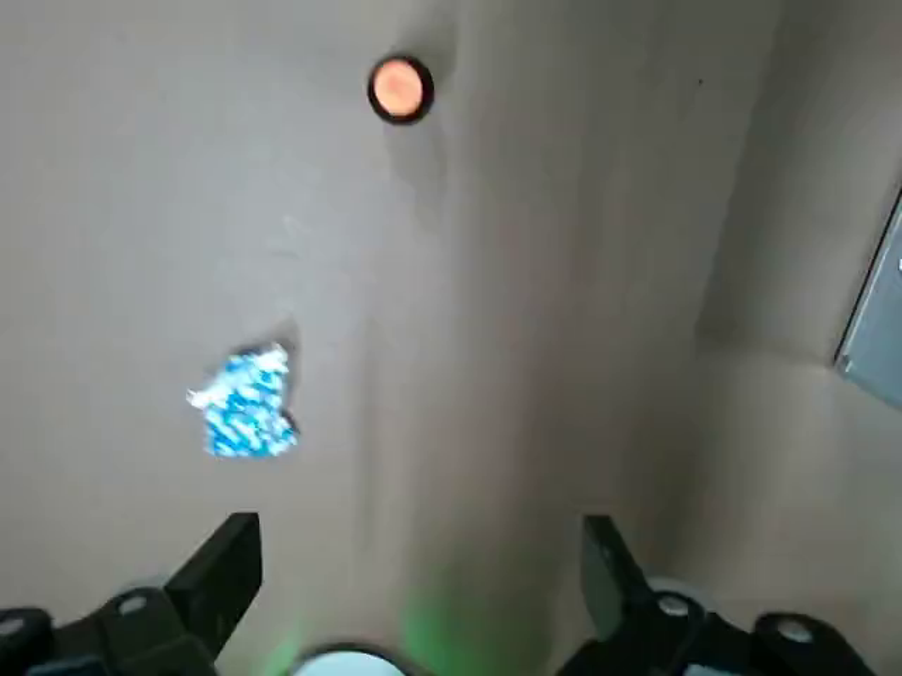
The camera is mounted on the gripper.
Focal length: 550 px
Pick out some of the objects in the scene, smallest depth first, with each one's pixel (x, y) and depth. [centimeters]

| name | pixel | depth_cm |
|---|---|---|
| round black orange object | [400, 89] | 33.9 |
| blue and white packet | [243, 409] | 50.6 |

